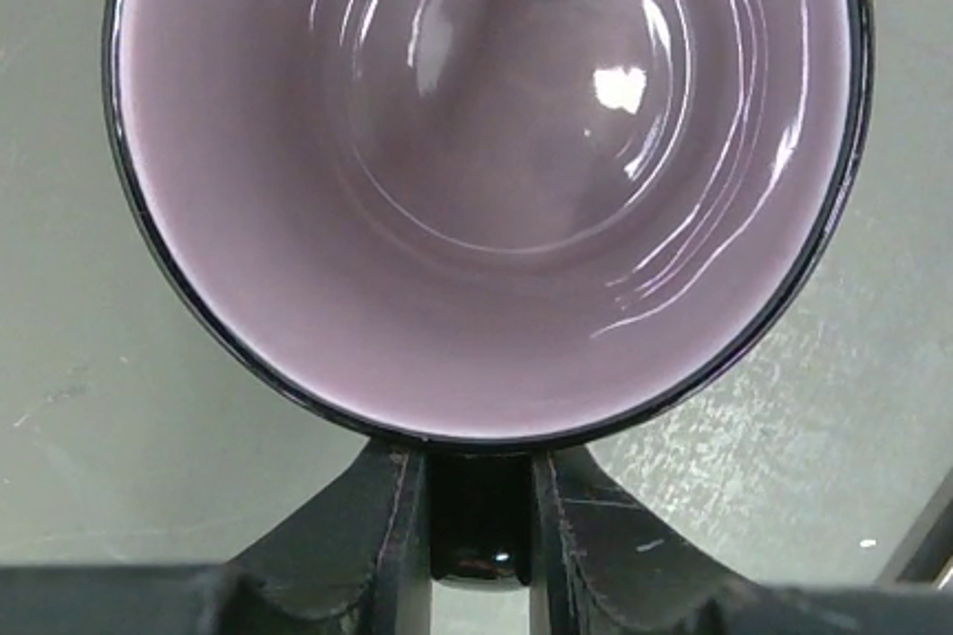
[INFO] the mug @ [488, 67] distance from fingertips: 7.2 centimeters
